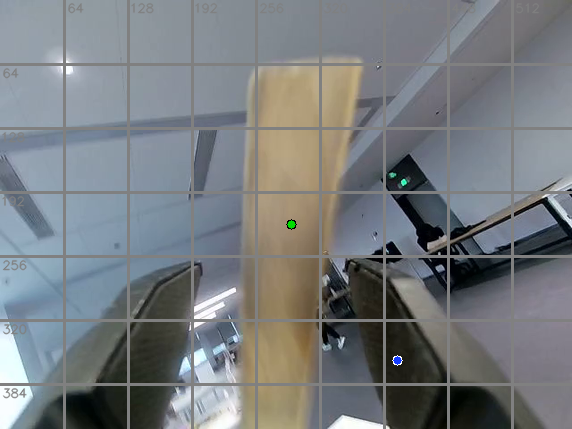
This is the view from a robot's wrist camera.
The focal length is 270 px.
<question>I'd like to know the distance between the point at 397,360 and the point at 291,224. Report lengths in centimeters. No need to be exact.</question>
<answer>approx. 5 cm</answer>
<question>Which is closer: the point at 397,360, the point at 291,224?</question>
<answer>the point at 397,360</answer>
